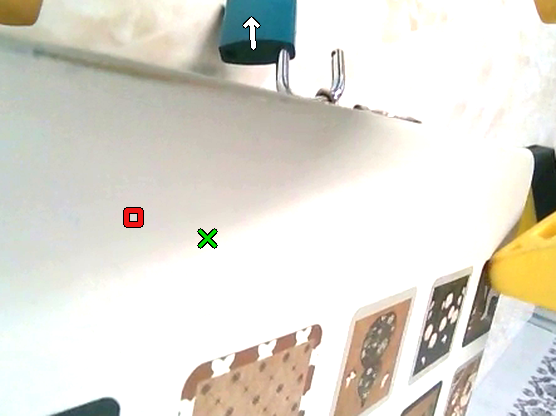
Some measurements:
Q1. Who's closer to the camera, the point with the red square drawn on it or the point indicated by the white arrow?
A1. The point with the red square drawn on it

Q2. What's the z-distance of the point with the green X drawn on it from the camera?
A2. 0.078 m

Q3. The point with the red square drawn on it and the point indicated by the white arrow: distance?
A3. 0.107 m

